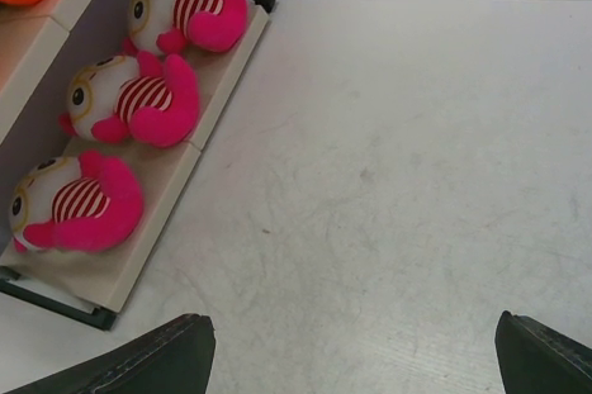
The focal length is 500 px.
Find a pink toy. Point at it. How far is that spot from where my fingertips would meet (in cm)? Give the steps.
Where the fingertips would meet: pixel (344, 318), depth ≈ 14.9 cm
Pink toy: pixel (80, 203), depth ≈ 56.3 cm
Forward = object depth - fingertip depth = 56.3 - 14.9 = 41.4 cm
Right of the fingertips ≈ -30.9 cm
Down from the fingertips ≈ -7.8 cm
Distance = √(forward² + right² + down²) = √(41.4² + (-30.9)² + (-7.8)²) = 52.2 cm
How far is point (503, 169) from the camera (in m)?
0.491
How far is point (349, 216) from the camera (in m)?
0.536
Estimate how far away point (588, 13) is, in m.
0.529
